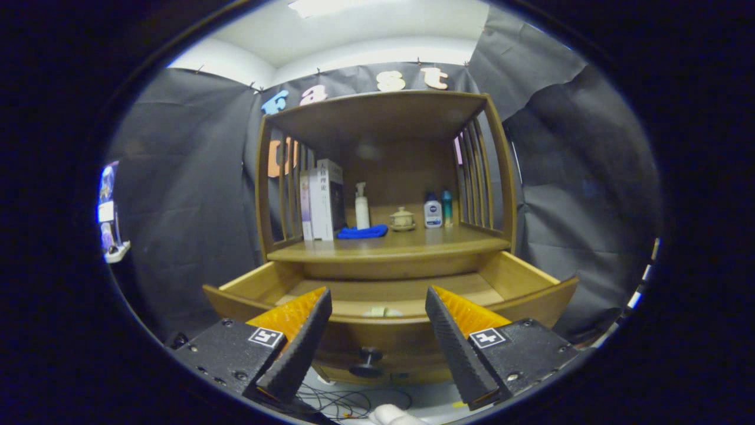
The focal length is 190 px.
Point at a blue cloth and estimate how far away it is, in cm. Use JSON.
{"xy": [363, 232], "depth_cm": 55.5}
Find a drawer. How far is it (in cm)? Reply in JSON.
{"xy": [389, 295], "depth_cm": 37.2}
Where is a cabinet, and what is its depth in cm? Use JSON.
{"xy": [383, 177], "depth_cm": 66.6}
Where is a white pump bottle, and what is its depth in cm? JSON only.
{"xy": [361, 205], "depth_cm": 63.0}
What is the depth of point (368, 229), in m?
0.575
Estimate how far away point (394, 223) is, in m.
0.622
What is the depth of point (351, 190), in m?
0.678
